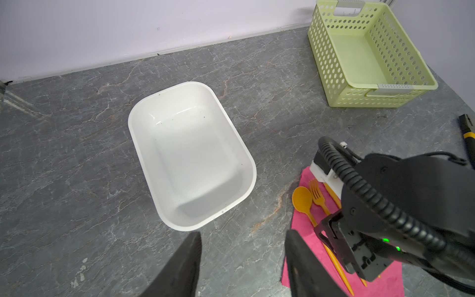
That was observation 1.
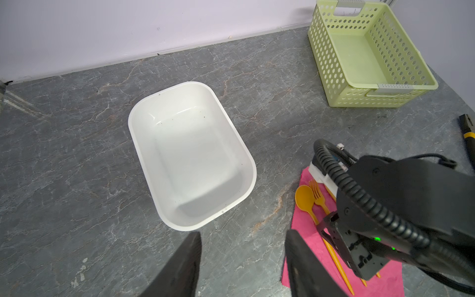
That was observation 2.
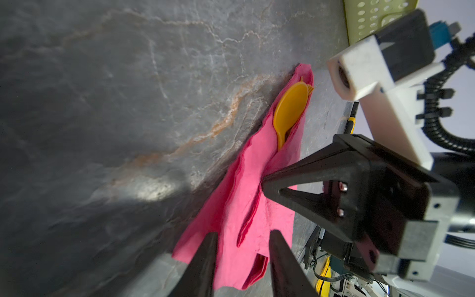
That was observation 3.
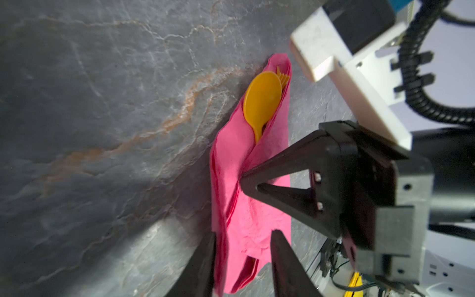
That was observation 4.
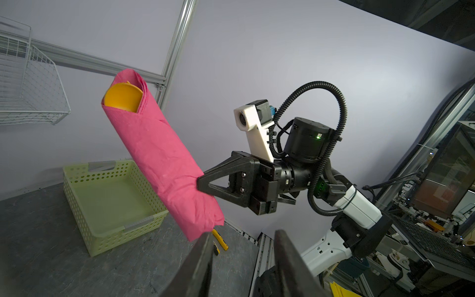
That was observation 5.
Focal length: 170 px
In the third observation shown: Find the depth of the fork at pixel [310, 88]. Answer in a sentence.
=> The fork at pixel [310, 88] lies at roughly 6.3 inches from the camera.
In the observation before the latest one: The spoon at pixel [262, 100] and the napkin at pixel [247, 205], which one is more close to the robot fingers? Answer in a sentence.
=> Out of the spoon at pixel [262, 100] and the napkin at pixel [247, 205], the TCP is closer to the napkin.
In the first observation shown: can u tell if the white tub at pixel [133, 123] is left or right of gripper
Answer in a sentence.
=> The lateral correction needed for the white tub at pixel [133, 123] is to the left.
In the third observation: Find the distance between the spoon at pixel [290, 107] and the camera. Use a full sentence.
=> The distance from the camera to the spoon at pixel [290, 107] comes out to 5.9 inches.
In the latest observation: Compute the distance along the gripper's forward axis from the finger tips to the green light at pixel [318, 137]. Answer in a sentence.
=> The approach-axis offset between the TCP and the green light at pixel [318, 137] is 6.8 inches.
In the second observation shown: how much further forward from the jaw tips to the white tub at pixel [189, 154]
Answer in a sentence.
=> Along where the gripper points, the separation between its tips and the white tub at pixel [189, 154] is 9.5 inches.
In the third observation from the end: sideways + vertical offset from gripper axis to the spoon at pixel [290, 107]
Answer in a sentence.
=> To line the gripper up with the spoon at pixel [290, 107], it should move 1.8 inches to the right and 1.9 inches up.
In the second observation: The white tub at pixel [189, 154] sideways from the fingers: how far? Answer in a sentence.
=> Taken left-right from the claw, the white tub at pixel [189, 154] is located 4.0 inches to the left.
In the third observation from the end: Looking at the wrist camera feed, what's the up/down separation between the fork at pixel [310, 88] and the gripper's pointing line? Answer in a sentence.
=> Aligning the fingers with the fork at pixel [310, 88], as seen in the wrist camera, takes a vertical move of 2.4 inches up.
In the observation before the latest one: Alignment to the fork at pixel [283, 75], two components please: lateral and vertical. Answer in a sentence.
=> Aligning the claw with the fork at pixel [283, 75] in the end effector's frame takes 1.6 inches to the right and 2.9 inches up.
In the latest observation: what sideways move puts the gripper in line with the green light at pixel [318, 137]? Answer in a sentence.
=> To line the gripper up with the green light at pixel [318, 137], it needs to move 4.9 inches to the right.
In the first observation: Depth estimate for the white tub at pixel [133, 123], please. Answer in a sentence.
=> The white tub at pixel [133, 123] lies at roughly 11.7 inches from the camera.
